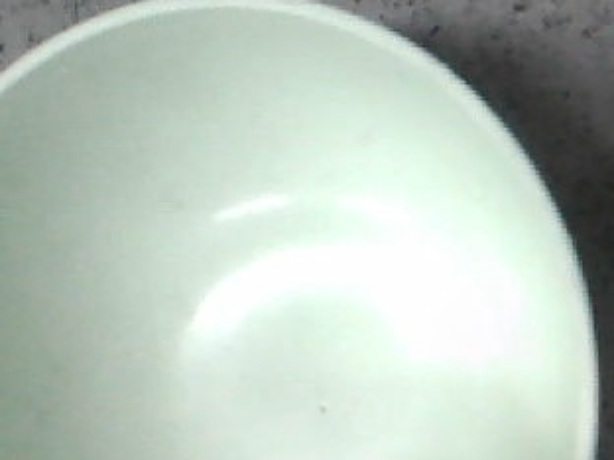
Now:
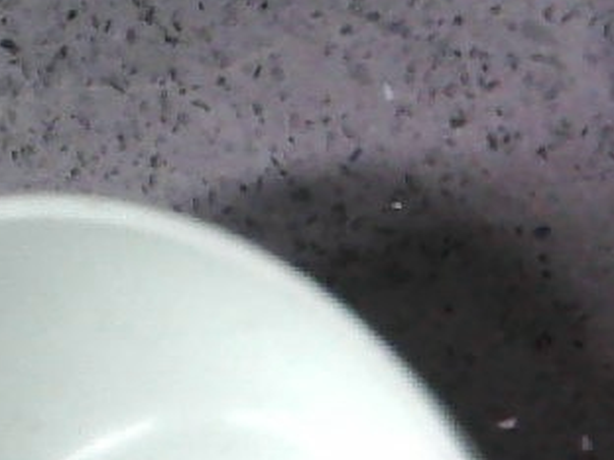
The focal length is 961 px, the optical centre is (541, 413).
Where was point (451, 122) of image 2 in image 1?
[519, 5]
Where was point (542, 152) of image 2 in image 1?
[592, 30]
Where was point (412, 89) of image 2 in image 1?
out of view
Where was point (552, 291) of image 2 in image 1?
[595, 142]
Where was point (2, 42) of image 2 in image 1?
out of view
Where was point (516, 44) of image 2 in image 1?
out of view
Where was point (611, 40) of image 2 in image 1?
out of view
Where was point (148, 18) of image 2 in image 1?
out of view
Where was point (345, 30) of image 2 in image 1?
out of view
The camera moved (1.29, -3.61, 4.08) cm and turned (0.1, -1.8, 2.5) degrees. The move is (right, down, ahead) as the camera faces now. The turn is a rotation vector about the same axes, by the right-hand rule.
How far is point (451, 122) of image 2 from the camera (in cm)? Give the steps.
In image 1: (519, 5)
Lens distortion: small
With the camera's turn undone = (519, 5) rotated by (-0.1, 1.8, -2.5) degrees = (531, 8)
Shift in y = 8 − 122 = -114 px
Pixels from centre = 8 − 413 = -405 px
Depth = (focal length × move down − pixels from centre × move ahead) / shift = (961 × (-3.61) − (-405) × 4.08) / (-114) = (-3469.21 − (-1652.4)) / (-114) = -1816.81 / (-114) = 15.9 cm
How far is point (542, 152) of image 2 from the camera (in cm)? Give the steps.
In image 1: (592, 30)
Lens distortion: small
With the camera's turn undone = (592, 30) rotated by (-0.1, 1.8, -2.5) degrees = (606, 29)
Shift in y = 29 − 152 = -123 px
Pixels from centre = 29 − 413 = -384 px
Depth = (focal length × move down − pixels from centre × move ahead) / shift = (961 × (-3.61) − (-384) × 4.08) / (-123) = (-3469.21 − (-1566.72)) / (-123) = -1902.49 / (-123) = 15.5 cm
